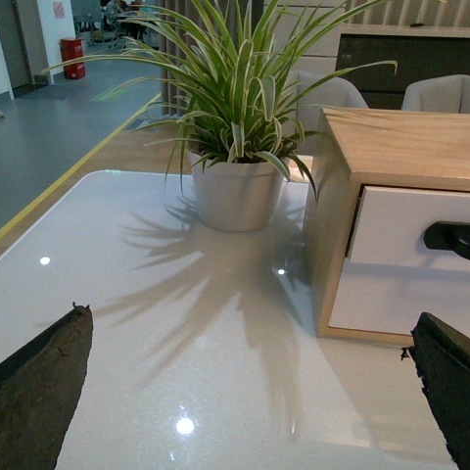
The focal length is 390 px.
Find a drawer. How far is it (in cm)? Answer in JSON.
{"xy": [391, 231], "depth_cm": 36.0}
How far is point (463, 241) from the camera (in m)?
0.335
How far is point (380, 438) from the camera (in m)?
0.360
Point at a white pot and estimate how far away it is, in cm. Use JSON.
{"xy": [236, 196], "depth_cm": 62.5}
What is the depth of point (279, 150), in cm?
58.5
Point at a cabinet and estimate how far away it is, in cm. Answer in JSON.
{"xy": [420, 147], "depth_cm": 41.7}
